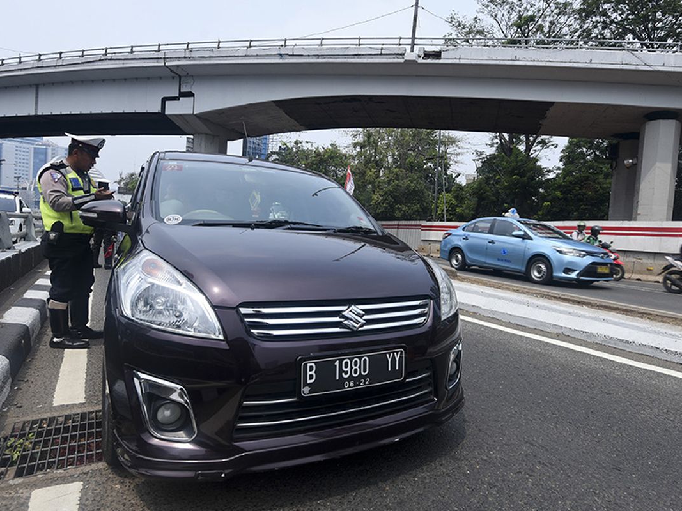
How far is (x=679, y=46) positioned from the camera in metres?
17.7

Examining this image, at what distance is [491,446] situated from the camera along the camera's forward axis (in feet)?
8.05

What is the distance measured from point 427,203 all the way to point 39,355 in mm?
37019

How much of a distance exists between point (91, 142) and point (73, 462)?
2986mm

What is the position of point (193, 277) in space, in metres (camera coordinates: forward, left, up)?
(1.93, 0.61, -0.09)

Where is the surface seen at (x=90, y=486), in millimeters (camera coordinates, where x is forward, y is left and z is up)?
(2013, 1081, -997)

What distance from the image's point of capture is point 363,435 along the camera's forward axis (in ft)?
6.33

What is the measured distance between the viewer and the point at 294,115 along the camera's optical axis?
80.3 ft

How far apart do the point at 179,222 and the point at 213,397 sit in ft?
3.83

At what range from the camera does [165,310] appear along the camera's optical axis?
1854 millimetres

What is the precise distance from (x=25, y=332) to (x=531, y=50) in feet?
63.1

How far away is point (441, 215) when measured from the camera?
3834 centimetres

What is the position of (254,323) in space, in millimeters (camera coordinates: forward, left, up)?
(1806, 336, -263)

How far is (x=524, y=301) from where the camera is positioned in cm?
620

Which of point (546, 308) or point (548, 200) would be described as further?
point (548, 200)

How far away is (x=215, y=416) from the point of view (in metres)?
1.75

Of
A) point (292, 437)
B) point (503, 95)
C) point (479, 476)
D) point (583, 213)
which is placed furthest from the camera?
point (583, 213)

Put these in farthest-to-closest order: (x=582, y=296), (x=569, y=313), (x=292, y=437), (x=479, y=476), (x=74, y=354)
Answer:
(x=582, y=296), (x=569, y=313), (x=74, y=354), (x=479, y=476), (x=292, y=437)

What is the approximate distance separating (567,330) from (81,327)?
4.75 meters

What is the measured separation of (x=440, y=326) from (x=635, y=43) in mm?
19475

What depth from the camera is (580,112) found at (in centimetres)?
2008

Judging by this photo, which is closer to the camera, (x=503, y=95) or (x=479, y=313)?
(x=479, y=313)

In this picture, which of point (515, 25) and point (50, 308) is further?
point (515, 25)
